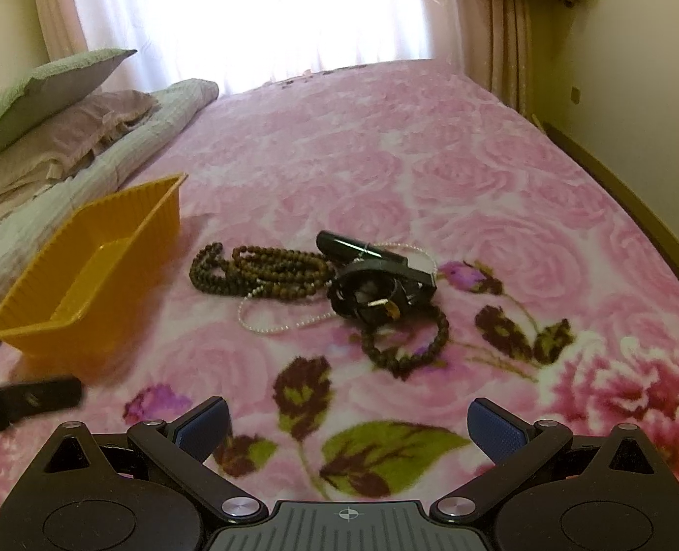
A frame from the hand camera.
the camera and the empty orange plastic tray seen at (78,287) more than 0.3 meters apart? yes
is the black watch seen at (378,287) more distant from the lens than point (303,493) yes
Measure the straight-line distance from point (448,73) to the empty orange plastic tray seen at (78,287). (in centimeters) 99.5 centimeters
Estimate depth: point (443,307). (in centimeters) 25.4 centimeters
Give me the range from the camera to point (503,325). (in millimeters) 229 millimeters
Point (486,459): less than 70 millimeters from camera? no
